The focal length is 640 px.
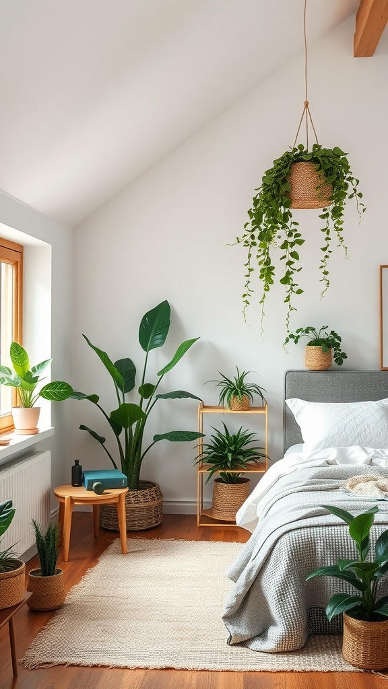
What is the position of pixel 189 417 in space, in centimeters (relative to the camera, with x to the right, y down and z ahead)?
(-3, 57, 503)

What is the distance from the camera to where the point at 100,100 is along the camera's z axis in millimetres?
3545

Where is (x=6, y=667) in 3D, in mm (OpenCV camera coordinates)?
(-761, 1310, 2600)

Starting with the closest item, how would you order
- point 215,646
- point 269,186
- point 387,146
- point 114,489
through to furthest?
1. point 215,646
2. point 269,186
3. point 114,489
4. point 387,146

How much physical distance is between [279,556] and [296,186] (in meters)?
1.83

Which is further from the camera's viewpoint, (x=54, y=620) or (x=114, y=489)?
(x=114, y=489)

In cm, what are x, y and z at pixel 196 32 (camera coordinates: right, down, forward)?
(1, -176, 362)

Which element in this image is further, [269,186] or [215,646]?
[269,186]

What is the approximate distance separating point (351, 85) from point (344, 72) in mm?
116

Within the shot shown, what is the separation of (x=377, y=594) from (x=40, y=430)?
2357 mm

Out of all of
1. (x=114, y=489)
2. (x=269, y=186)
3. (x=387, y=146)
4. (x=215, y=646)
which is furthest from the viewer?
(x=387, y=146)

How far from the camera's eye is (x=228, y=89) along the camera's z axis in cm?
466

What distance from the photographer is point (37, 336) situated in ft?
14.8

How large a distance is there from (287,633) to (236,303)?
275 cm

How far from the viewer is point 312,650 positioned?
2.74 meters

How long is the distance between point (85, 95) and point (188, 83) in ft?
3.29

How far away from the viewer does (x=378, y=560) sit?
255 centimetres

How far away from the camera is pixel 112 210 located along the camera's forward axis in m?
5.09

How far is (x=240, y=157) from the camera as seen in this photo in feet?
16.3

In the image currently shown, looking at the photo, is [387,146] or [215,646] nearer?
[215,646]

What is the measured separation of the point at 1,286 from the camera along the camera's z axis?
423 centimetres

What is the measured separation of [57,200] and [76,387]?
1547 mm

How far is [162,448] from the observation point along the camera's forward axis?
16.6ft
